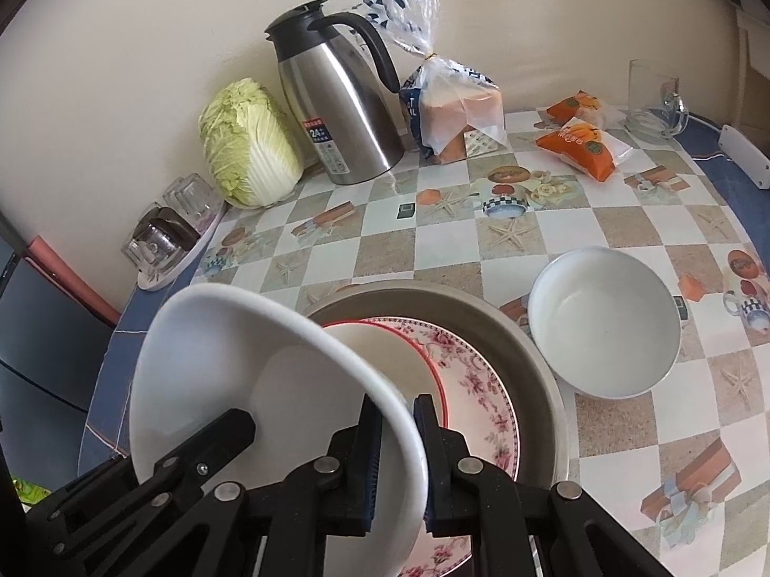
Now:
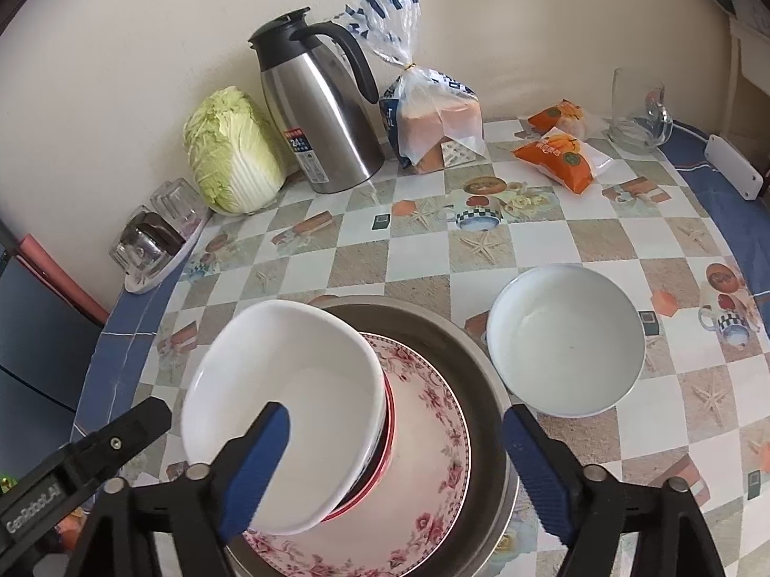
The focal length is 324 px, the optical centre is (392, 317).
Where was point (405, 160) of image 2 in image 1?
[427, 149]
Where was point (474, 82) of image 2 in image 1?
[492, 72]
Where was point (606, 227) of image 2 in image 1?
[630, 214]
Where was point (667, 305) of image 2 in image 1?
[693, 290]
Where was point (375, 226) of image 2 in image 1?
[400, 215]
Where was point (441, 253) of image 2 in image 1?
[470, 241]
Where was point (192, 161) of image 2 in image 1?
[208, 153]
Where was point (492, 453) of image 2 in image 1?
[538, 438]
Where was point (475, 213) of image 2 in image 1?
[502, 201]
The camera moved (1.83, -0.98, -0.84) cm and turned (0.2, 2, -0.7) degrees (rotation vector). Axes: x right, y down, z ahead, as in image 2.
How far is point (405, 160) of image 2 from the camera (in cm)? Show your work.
Match in image 1: (427, 149)
Lens distortion: too large to triangulate
Estimated depth ≈ 39.1 cm
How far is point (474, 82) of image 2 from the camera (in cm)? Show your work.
Match in image 1: (492, 72)
Lens distortion: too large to triangulate
Estimated depth ≈ 40.3 cm
